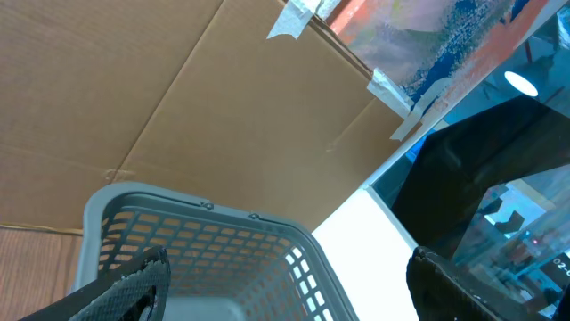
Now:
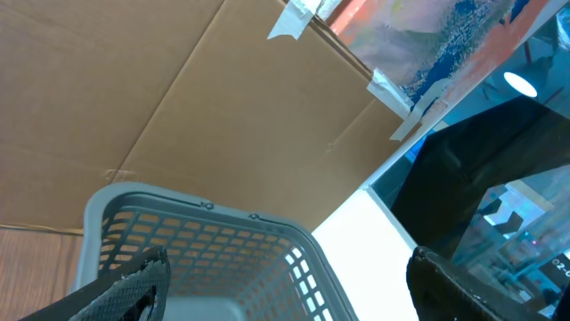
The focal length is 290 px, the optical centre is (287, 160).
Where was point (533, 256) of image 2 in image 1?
[535, 255]
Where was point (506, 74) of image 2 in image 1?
[507, 73]
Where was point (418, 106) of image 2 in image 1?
[418, 105]
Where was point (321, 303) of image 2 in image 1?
[321, 303]
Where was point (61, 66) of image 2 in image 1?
[61, 66]
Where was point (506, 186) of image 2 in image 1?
[507, 186]
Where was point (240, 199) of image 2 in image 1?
[241, 199]
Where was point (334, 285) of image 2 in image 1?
[334, 285]
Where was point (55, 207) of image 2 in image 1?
[55, 207]
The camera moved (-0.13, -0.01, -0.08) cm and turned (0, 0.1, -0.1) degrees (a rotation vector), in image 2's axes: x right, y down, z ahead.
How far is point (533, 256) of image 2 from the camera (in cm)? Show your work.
Same point in image 1: (535, 255)
Lens distortion: small
Corrected for the turn = (535, 255) rotated by (0, -0.1, 0.1) degrees = (534, 255)
Parallax in x = 534 − 533 = 1 px, too small to triangulate
Depth by eye ≈ 58.6 cm
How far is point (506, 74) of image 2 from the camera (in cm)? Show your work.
Same point in image 1: (507, 73)
Lens distortion: small
Corrected for the turn = (507, 73) rotated by (0, -0.1, 0.1) degrees = (506, 73)
Parallax in y = 73 − 74 = -1 px, too small to triangulate
Depth by eye ≈ 72.3 cm
